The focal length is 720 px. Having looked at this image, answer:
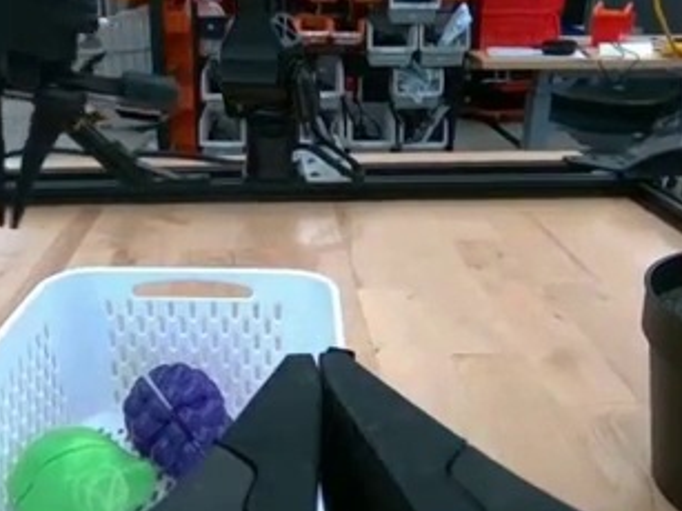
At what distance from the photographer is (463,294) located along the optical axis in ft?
1.798

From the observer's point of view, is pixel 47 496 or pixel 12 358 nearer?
pixel 47 496

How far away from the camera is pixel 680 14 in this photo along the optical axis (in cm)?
294.2

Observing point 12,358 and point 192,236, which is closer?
point 12,358

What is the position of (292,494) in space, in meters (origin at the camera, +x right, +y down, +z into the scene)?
(-0.004, 0.021, 0.063)

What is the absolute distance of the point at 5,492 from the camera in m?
0.281

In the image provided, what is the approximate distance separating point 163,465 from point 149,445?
11mm

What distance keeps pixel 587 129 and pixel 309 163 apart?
247.6 centimetres

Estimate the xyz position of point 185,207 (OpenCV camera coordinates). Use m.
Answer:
(-0.159, -0.048, 0.712)

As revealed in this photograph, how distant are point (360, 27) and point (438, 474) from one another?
87.76 inches

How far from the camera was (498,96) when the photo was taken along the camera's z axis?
366.5 cm

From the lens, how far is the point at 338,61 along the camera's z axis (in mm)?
2220

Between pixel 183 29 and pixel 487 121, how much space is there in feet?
5.814

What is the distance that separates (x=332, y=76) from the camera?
2235 millimetres

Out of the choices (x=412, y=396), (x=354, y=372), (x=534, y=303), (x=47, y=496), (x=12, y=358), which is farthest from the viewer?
(x=534, y=303)

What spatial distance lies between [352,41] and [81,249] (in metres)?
1.713

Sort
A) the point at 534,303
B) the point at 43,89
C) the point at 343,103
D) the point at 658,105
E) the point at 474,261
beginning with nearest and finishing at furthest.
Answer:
the point at 43,89, the point at 534,303, the point at 474,261, the point at 343,103, the point at 658,105

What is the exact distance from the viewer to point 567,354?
0.471 meters

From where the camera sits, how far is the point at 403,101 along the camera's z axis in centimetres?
225.4

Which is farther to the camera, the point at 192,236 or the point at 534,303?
the point at 192,236

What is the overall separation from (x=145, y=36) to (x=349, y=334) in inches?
90.15

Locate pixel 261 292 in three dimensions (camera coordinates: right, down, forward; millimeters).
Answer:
(-41, 18, 360)

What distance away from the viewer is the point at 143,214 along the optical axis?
0.688 m
